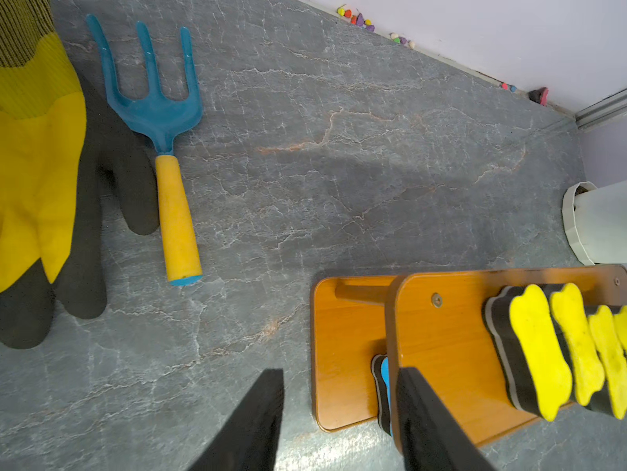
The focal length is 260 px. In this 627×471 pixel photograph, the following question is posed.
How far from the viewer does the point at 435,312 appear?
149 millimetres

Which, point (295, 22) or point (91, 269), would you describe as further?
point (295, 22)

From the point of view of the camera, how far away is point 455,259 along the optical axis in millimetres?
350

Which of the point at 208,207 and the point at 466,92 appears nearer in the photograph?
the point at 208,207

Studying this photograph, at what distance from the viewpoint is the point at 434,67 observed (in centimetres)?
39.4

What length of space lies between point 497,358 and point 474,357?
0.021 metres

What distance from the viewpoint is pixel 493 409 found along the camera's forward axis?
15.4 centimetres

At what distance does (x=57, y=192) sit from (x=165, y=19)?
0.610ft

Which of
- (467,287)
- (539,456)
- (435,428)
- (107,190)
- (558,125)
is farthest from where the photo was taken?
(558,125)

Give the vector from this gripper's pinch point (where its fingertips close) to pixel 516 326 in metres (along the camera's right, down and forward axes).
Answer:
(0.110, 0.000, 0.049)

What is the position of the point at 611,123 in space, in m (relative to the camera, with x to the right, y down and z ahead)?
(0.670, -0.235, 0.534)

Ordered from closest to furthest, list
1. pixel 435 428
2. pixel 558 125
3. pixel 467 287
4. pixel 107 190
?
1. pixel 435 428
2. pixel 467 287
3. pixel 107 190
4. pixel 558 125

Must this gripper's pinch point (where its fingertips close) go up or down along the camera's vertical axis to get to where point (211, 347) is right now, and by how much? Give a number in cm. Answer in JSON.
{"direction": "down", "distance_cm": 4.0}

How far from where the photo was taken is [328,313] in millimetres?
269

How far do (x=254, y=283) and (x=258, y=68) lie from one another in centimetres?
21.6

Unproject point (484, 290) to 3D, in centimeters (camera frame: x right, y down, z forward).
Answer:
(11.3, 3.4, 16.5)

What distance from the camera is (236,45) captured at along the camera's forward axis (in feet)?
0.942

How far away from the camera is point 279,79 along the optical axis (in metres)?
0.299

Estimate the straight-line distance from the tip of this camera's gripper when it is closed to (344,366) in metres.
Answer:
0.188

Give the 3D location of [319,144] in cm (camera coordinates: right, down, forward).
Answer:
(0.8, -9.8, 30.4)

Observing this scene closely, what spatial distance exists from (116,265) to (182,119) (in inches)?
5.05

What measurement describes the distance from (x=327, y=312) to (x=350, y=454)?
133 mm

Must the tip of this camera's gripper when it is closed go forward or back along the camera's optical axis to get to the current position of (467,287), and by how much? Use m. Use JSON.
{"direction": "forward", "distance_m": 0.065}

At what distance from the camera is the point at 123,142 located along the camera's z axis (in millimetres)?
218

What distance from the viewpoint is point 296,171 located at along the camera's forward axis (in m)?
0.289

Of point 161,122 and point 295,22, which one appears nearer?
point 161,122

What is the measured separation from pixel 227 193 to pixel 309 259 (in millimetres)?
101
